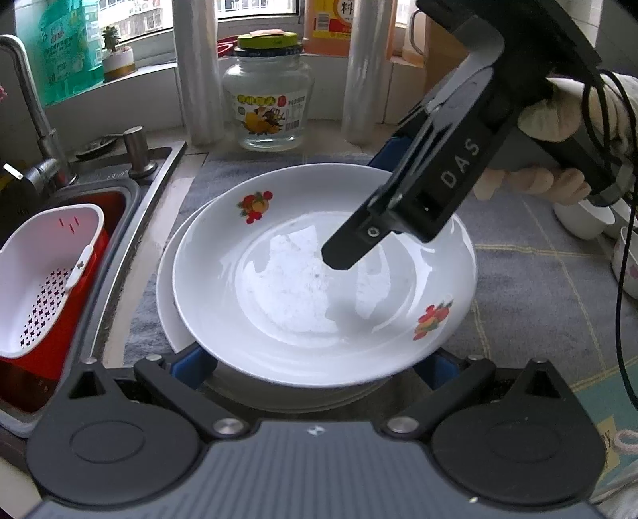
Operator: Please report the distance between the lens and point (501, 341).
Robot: 19.8 centimetres
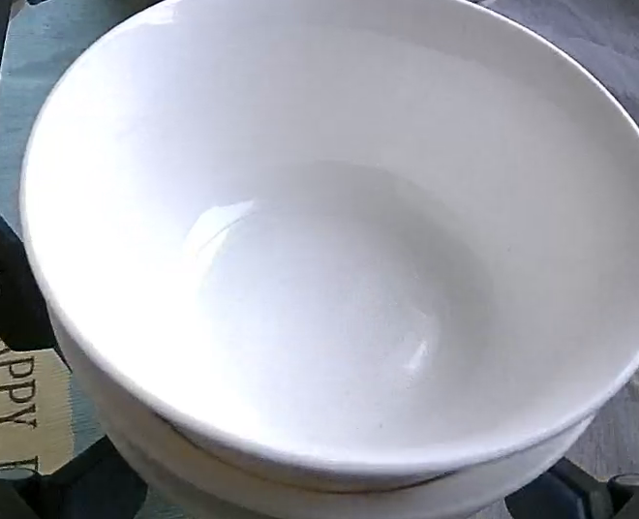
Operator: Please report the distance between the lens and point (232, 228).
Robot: 15.1 centimetres
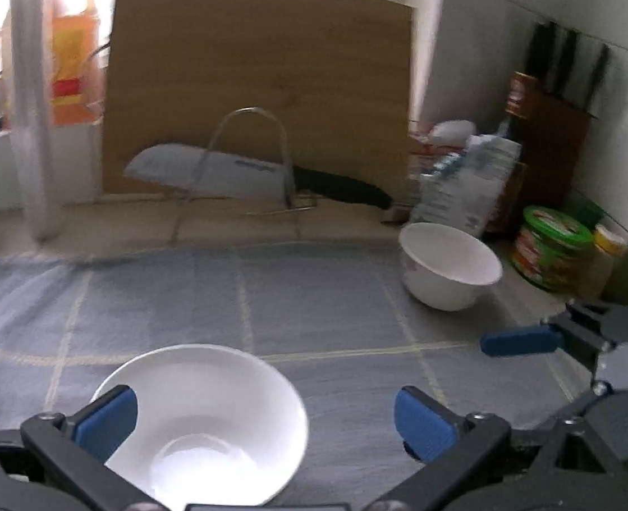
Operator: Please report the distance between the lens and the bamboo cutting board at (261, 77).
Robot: 42.5 centimetres
